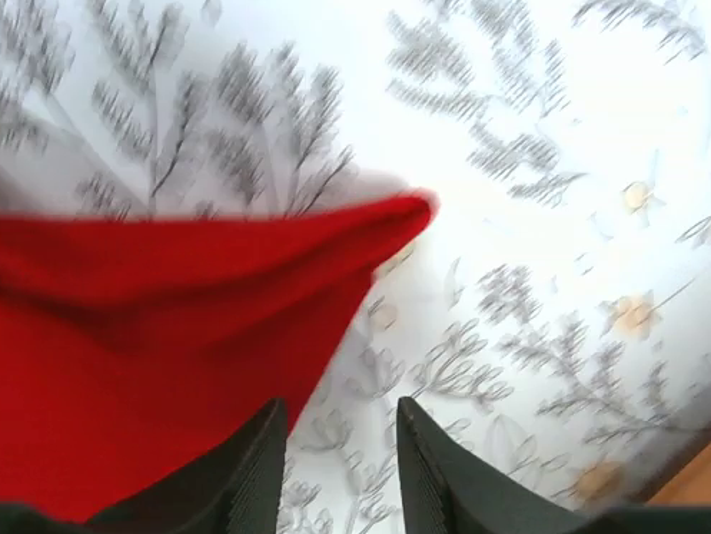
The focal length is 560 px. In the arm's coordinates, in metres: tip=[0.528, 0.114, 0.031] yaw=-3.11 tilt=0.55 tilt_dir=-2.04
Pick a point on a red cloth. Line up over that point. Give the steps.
Red cloth: at (73, 358)
Spot straight below the gripper: (328, 386)
Gap right in the picture ≈ -0.063 m
Gap up in the picture ≈ 0.018 m
Picture right, in the arm's axes = (cos(yaw), sin(yaw)) = (cos(-3.11), sin(-3.11)) = (-1.000, -0.032)
Picture up, in the arm's axes = (-sin(yaw), cos(yaw)) = (0.032, -1.000)
Move = gap right · picture right + gap up · picture up = -0.063 · (-1.000, -0.032) + 0.018 · (0.032, -1.000) = (0.064, -0.016) m
Goal = tip + move = (0.528, 0.114) + (0.064, -0.016) = (0.592, 0.098) m
Length of the move = √(0.064² + (-0.016)²) = 0.066 m
Lined up before moving (within 0.02 m)? 0.066 ≥ 0.02, so no
